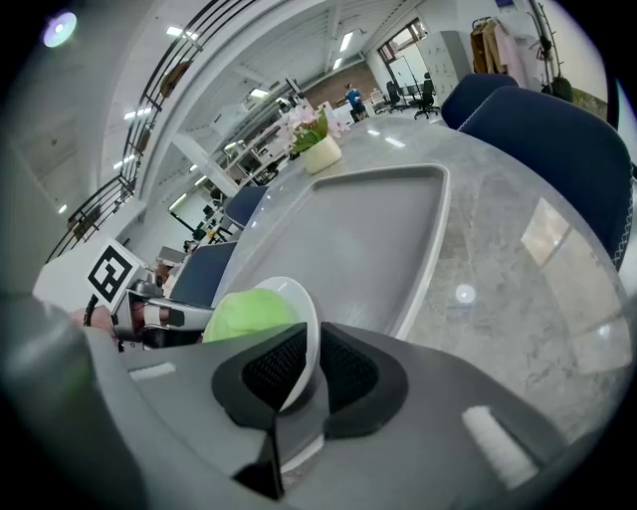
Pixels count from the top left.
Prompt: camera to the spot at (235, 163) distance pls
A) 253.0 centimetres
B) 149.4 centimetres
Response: A)

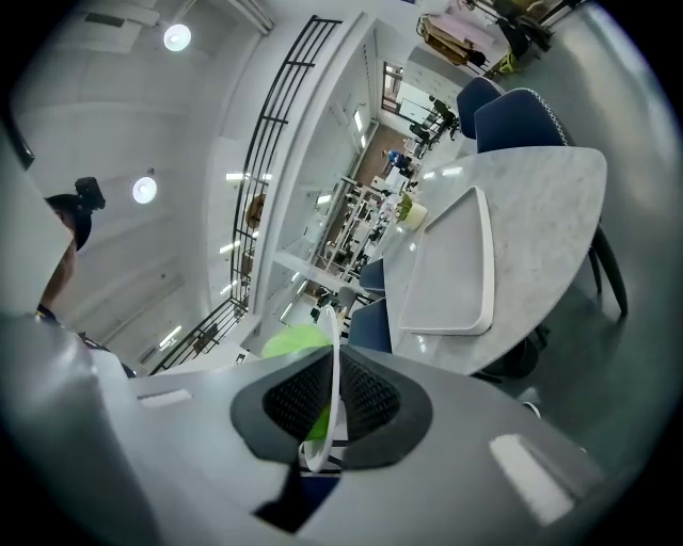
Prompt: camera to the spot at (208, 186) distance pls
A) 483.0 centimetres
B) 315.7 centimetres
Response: B)

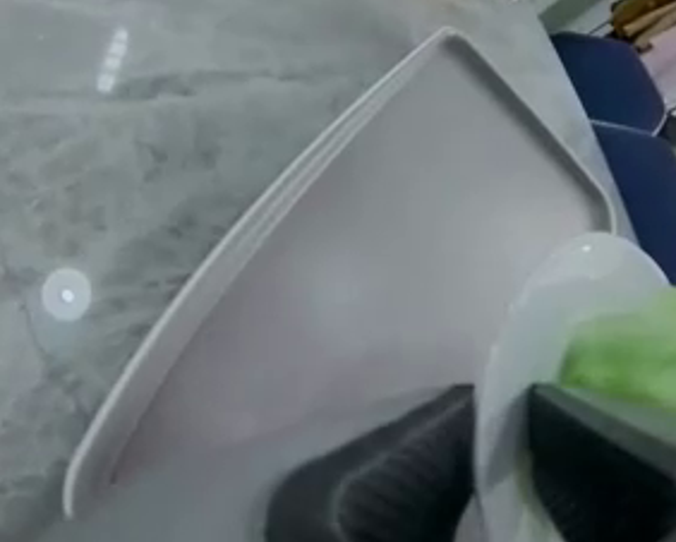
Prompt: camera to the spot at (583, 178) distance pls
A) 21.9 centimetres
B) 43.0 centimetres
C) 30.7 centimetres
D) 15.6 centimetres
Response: C)

